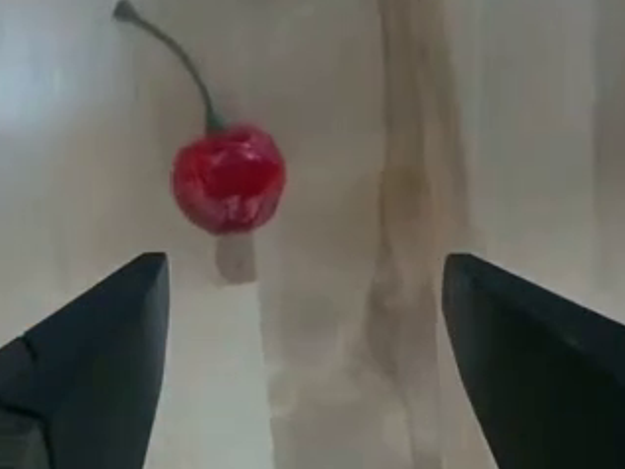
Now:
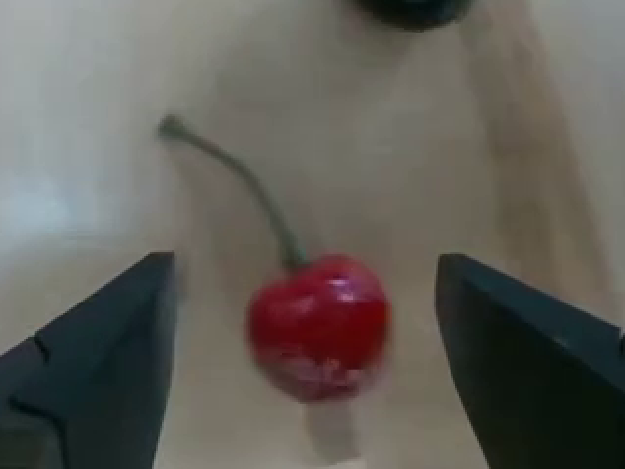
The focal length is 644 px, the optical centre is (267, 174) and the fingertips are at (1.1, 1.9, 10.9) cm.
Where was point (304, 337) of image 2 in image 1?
[215, 184]
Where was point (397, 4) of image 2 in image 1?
out of view
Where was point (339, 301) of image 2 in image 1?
[244, 158]
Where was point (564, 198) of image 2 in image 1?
[437, 98]
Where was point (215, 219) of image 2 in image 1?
[156, 90]
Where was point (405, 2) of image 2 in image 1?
out of view
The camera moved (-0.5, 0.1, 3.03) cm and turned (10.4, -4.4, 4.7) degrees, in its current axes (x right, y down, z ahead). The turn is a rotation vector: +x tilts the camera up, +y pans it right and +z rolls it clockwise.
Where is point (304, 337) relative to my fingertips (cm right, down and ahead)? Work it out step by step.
Match in image 1: (215, 184)
Lens distortion: small
Without the rotation = (215, 184) rotated by (-10.4, 4.4, -4.7) degrees = (270, 305)
Disparity in x = 270 - 304 = -34 px
Pixels from centre = 270 - 267 = 3 px
Depth = (focal length · move right - pixels from centre · move ahead) / disparity = (644 · (-0.5) - 3 · 3.03) / (-34) = (-322 - 9.09) / (-34) = -331.09 / (-34) = 9.7 cm
Right of the camera = (x - centre x) · depth / focal length = (304 - 267) · 9.7 / 644 = 0.6 cm
Down from the camera = (y - centre y) · depth / focal length = (337 - 174) · 9.7 / 644 = 2.5 cm
Offset = (right, down, depth) - fingertips = (0.6, 2.5, 9.7) - (1.1, 1.9, 10.9) = (-0.5, 0.6, -1.2) cm
Between the fingers? yes
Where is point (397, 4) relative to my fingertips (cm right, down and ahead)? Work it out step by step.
Match in image 1: out of view, so can't triangulate
Depth by eye ≈ 10.4 cm
Right of the camera = (x - centre x) · depth / focal length = (397 - 267) · 10.4 / 644 = 2.1 cm
Down from the camera = (y - centre y) · depth / focal length = (4 - 174) · 10.4 / 644 = -2.7 cm
Offset = (right, down, depth) - fingertips = (2.1, -2.7, 10.4) - (1.1, 1.9, 10.9) = (1.0, -4.6, -0.5) cm
Between the fingers? no
